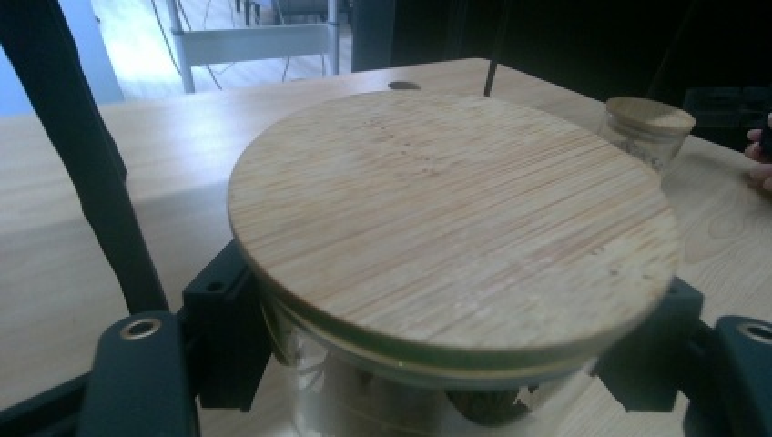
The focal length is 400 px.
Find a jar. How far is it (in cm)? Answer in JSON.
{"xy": [647, 126], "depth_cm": 31.1}
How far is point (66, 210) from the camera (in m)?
0.29
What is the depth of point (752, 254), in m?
0.32
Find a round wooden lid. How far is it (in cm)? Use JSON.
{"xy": [457, 233], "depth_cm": 6.4}
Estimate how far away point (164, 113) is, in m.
0.44
